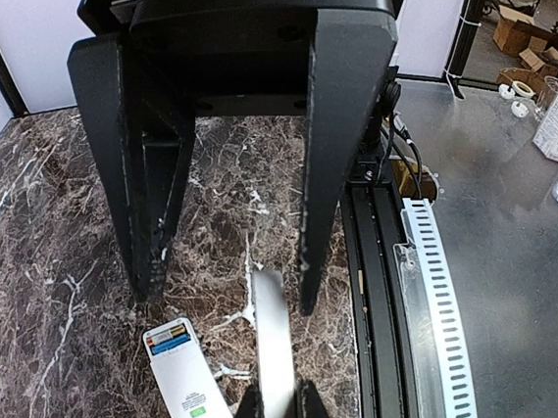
From the camera's point of view, is the thin white cover plate @ <275, 353> or the spot at <9, 158> farther away?

The spot at <9, 158>.

depth of the spot at <436, 182>
Report lengths in m.

0.452 m.

Can you tell how much farther the camera is from the spot at <526, 35> than from the spot at <240, 277> in m?

1.968 m.

i need the depth for the spot at <24, 380>
Report lengths in m.

0.278 m.

Estimate the camera's range to the spot at <356, 264>. Report lengths in m.

0.378 m.

